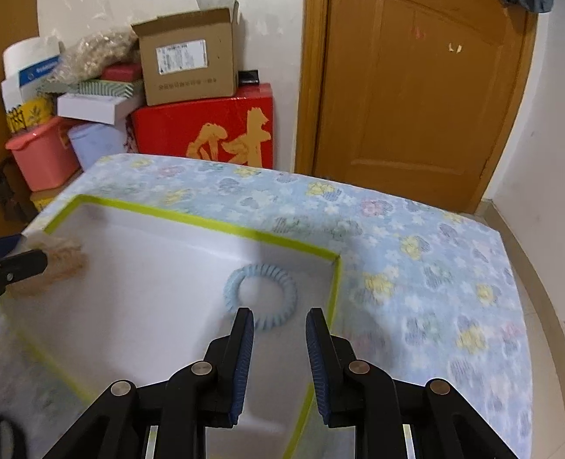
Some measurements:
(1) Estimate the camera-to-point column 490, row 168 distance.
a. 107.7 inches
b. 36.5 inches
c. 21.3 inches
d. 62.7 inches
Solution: b.
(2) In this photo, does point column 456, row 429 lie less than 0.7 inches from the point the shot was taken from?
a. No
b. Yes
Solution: a.
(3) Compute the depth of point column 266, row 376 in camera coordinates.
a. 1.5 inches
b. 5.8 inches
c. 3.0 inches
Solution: b.
